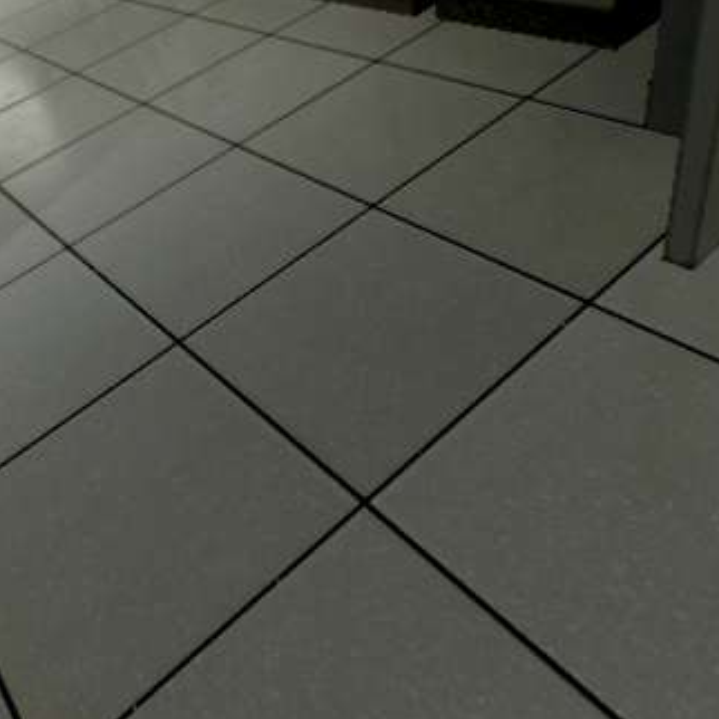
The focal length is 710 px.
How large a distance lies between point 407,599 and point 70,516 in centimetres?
52

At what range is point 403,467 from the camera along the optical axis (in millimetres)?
1031

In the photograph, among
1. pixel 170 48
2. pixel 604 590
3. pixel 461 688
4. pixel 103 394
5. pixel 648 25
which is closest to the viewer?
pixel 461 688

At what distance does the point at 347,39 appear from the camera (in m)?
2.12

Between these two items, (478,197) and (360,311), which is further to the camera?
(478,197)

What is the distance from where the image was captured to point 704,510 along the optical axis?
3.05 ft

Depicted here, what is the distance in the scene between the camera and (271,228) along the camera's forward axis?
1492 millimetres

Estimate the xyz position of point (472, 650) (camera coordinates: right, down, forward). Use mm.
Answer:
(121, 326, 849)

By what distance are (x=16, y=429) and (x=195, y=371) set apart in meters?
0.33

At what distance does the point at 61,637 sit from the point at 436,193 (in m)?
1.06

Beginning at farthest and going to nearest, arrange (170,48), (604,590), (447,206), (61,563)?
(170,48) > (447,206) > (61,563) > (604,590)

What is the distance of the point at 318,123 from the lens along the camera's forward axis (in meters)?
1.78

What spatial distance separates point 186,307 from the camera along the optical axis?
136 centimetres

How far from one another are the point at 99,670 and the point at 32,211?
1.25 metres

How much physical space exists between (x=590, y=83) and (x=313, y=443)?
114cm

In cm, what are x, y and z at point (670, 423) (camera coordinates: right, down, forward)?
(41, 8, 102)

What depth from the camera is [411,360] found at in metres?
1.17

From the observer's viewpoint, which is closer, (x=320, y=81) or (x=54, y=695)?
(x=54, y=695)

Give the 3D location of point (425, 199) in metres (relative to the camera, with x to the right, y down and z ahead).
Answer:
(0.13, -0.33, 1.47)

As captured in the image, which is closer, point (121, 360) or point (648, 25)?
point (121, 360)

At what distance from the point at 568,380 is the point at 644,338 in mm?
140

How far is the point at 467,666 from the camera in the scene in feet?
2.75

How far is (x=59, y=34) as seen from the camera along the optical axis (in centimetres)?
269
